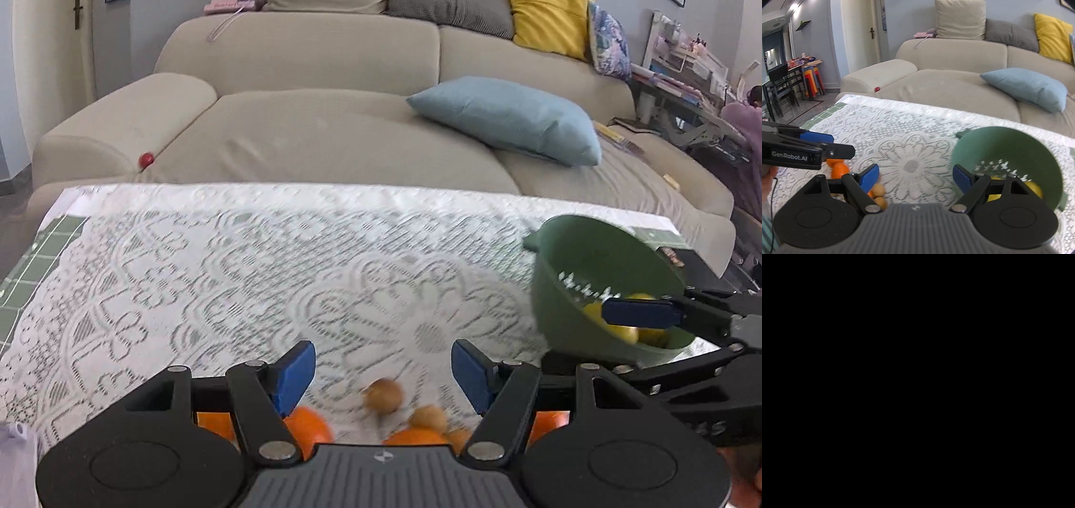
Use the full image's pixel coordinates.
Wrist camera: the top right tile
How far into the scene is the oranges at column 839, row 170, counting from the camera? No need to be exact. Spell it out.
twenty-five centimetres

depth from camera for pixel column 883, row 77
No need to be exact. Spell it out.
eighty-eight centimetres

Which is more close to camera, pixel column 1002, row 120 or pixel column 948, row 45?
pixel column 1002, row 120

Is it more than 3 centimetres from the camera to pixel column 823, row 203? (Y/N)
Y

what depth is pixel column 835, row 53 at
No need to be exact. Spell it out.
one hundred seventy-nine centimetres

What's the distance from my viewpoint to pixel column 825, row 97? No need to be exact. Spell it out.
two hundred eighteen centimetres

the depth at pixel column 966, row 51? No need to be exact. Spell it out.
ninety-nine centimetres

